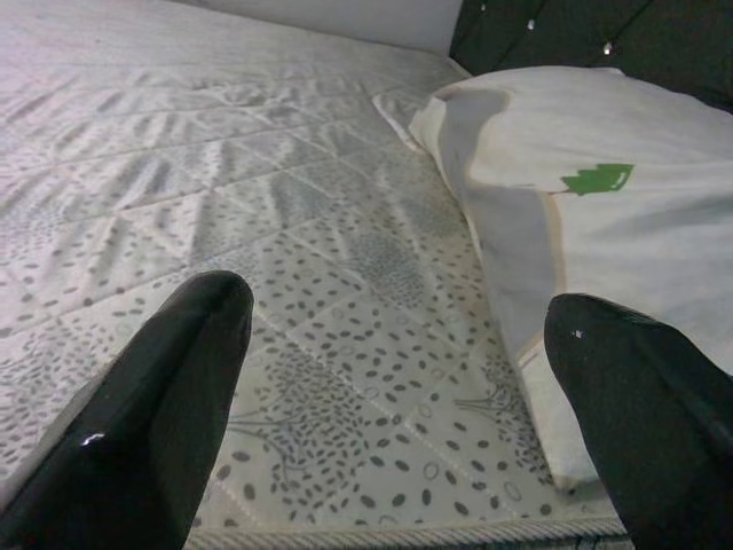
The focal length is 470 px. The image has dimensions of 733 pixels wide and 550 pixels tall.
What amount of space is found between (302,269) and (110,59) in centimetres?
57.6

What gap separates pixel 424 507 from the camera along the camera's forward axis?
0.242m

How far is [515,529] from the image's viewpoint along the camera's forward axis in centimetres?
24.5

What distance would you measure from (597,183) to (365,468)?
0.223 metres

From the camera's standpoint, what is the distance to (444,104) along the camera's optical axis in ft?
1.968

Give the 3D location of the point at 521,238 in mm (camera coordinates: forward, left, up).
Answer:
(338, -107, 27)

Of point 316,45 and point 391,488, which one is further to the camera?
point 316,45

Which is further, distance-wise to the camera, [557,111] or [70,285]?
[557,111]

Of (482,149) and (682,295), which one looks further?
(482,149)

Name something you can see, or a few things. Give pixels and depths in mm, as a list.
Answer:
- pillow (619, 207): 270 mm

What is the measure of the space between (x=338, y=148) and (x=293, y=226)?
22.6cm

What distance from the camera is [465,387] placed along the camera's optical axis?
0.317m

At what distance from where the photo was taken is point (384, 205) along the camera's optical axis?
51.5cm

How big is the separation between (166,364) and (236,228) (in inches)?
14.17

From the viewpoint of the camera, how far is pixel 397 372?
1.021 feet

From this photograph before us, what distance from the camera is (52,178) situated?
0.410 metres

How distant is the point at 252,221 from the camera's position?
42.4cm

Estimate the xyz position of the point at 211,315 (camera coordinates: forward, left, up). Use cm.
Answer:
(7.9, 2.8, -0.7)
